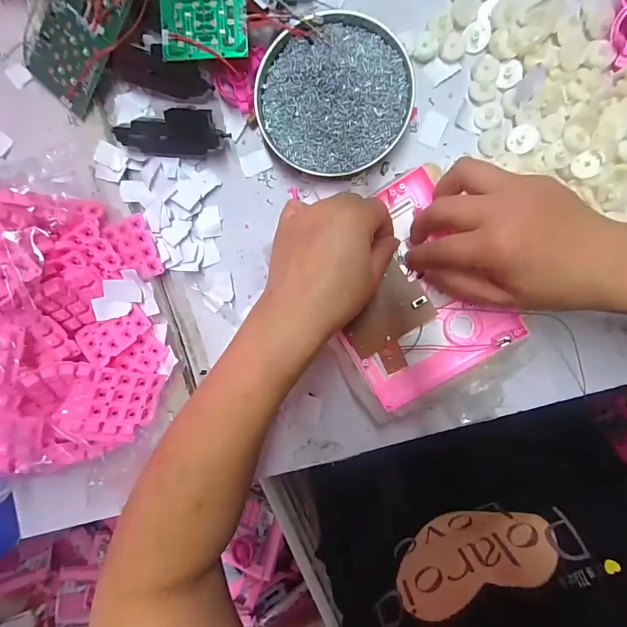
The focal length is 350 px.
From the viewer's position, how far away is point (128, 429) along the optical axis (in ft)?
1.034

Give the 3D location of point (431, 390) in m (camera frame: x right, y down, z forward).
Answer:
(0.102, 0.066, 0.295)

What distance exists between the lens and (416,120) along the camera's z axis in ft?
1.048

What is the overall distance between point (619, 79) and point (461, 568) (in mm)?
402

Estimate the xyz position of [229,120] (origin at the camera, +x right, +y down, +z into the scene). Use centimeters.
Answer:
(-8.0, -18.6, 33.7)

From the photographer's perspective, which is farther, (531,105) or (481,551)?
(531,105)

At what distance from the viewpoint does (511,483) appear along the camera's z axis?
0.359 m

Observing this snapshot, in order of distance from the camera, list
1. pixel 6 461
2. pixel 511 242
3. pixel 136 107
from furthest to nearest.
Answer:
pixel 136 107 > pixel 6 461 > pixel 511 242

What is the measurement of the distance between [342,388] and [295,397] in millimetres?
49

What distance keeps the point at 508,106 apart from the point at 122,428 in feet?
1.472

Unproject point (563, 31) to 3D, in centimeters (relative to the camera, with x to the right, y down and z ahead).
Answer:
(21.2, -23.9, 28.9)

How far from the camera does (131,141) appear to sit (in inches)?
12.93

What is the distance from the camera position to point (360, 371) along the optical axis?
0.296m

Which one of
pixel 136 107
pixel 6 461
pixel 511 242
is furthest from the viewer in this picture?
pixel 136 107

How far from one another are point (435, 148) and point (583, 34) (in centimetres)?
14.9

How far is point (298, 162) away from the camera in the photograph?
0.317m

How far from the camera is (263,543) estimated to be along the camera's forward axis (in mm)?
677

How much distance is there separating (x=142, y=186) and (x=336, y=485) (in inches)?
15.70

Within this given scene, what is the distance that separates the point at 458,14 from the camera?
1.007 ft

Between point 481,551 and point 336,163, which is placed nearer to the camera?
point 481,551

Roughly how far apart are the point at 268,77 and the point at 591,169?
292 millimetres

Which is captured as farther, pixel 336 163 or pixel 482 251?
pixel 336 163

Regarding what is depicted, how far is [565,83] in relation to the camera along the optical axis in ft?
0.957
